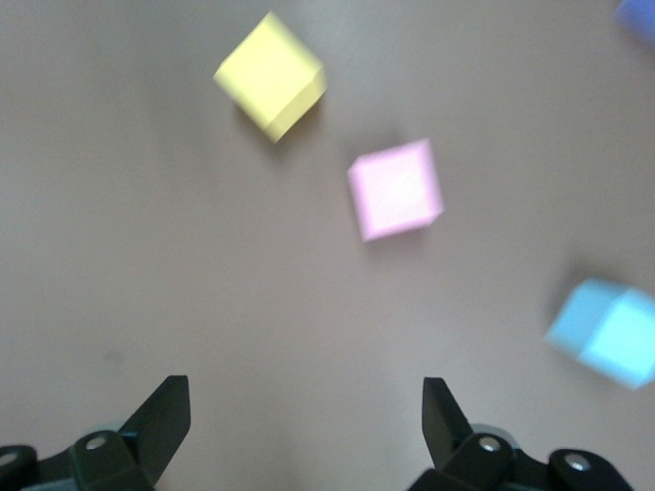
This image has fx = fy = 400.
Prompt: How far apart are the fingertips and the block seen at (x=271, y=76)? A rough figure will do. Reply in plain English.
Response: The distance from the fingertips to the block seen at (x=271, y=76) is 26 centimetres.

Prompt: To center the gripper on the cube seen at (x=604, y=326), go left or right? Reply in plain English.
Response: Measured against the claw, the cube seen at (x=604, y=326) lies right.

Prompt: Is the gripper going to be short of the cube seen at (x=604, y=326) even after moving 7 centimetres in the direction it points?
Response: yes

